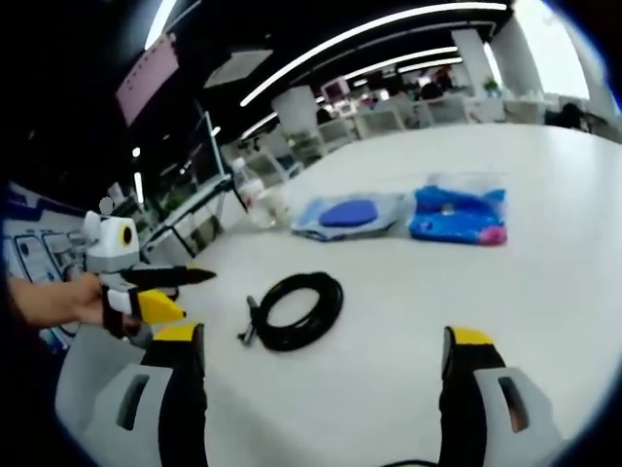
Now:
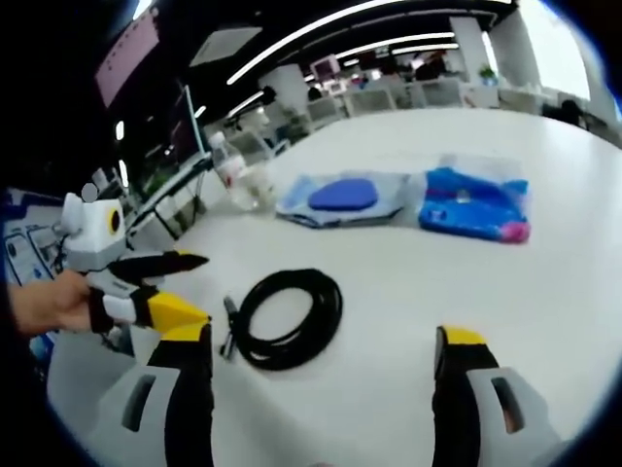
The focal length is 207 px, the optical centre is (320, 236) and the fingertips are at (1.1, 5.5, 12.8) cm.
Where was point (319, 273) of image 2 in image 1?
[326, 276]
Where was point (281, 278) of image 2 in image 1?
[295, 280]
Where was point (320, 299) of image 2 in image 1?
[325, 295]
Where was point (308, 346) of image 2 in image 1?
[314, 331]
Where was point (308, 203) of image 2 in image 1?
[319, 221]
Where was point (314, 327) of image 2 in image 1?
[319, 314]
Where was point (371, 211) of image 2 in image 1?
[371, 225]
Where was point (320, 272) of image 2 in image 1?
[326, 275]
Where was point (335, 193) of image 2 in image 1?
[342, 212]
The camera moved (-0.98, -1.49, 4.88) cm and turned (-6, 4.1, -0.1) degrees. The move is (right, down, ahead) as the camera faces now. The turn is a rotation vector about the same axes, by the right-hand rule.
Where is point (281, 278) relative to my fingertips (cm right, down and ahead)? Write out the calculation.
Same point in image 1: (295, 280)
Lens distortion: small
Without the rotation = (295, 280) rotated by (6, -4.1, 0.1) degrees = (280, 258)
Shift in y = 258 - 278 = -20 px
Pixels from centre = 258 - 236 = 22 px
Depth = (focal length · move down - pixels from centre · move ahead) / shift = (207 · (-1.49) - 22 · 4.88) / (-20) = (-308.43 - 107.36) / (-20) = -415.79 / (-20) = 20.8 cm
Right of the camera ≈ -4.1 cm
Down from the camera ≈ 4.3 cm
From the fingertips = (right, down, depth) - fingertips = (-4.1, 4.3, 20.8) - (1.1, 5.5, 12.8) = (-5.2, -1.2, 8.0) cm
If I closed now, would that point be between the fingertips? no
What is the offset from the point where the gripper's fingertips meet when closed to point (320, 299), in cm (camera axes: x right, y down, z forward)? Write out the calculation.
Same point in image 1: (325, 295)
Lens distortion: small
Without the rotation = (325, 295) rotated by (6, -4.1, 0.1) degrees = (310, 272)
Shift in y = 272 - 299 = -27 px
Pixels from centre = 272 - 236 = 36 px
Depth = (focal length · move down - pixels from centre · move ahead) / shift = (207 · (-1.49) - 36 · 4.88) / (-27) = (-308.43 - 175.68) / (-27) = -484.11 / (-27) = 17.9 cm
Right of the camera ≈ 0.0 cm
Down from the camera ≈ 5.6 cm
From the fingertips = (right, down, depth) - fingertips = (0.0, 5.6, 17.9) - (1.1, 5.5, 12.8) = (-1.1, 0.1, 5.1) cm
If I closed now, would that point be between the fingertips? no
